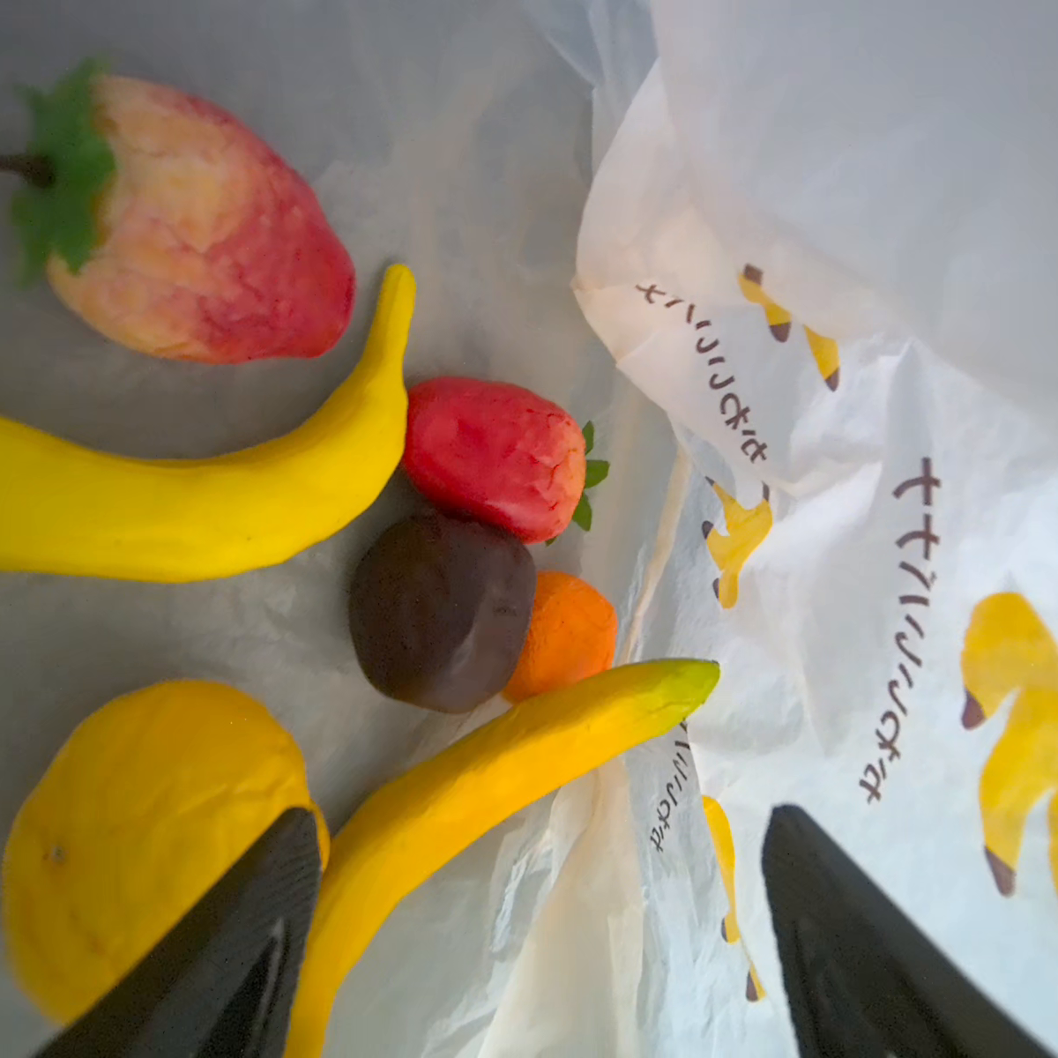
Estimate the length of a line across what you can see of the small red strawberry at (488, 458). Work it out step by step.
Actual size ≈ 4.5 cm
Edge pixels: (466, 514), (518, 387)
Size in pixels = √((518 - 466)² + (514 - 387)²) = 137 px
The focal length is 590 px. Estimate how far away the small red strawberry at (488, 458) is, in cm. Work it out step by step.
Distance = focal length × actual size / size in pixels = 590 × 4.5 / 137 = 19.4 cm
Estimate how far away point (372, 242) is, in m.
0.18
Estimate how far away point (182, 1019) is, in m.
0.06
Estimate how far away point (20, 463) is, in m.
0.11
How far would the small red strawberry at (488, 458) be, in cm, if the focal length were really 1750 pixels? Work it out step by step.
Distance = focal length × actual size / size in pixels = 1750 × 4.5 / 137 = 57.5 cm
